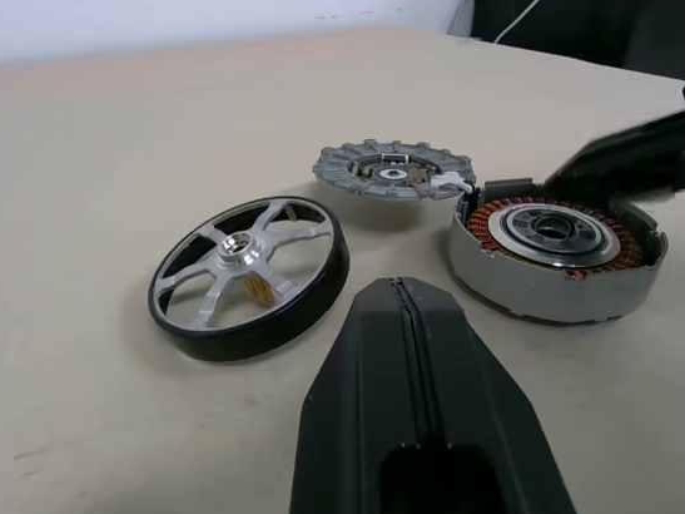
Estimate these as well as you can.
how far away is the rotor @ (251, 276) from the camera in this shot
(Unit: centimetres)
19 cm.
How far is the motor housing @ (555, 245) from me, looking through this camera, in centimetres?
21 cm.
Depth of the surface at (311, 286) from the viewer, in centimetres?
17 cm.
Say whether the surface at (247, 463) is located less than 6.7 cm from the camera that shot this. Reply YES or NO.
NO.
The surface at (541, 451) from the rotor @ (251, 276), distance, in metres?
0.14 m.
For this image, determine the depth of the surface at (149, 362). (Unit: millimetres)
182 mm.
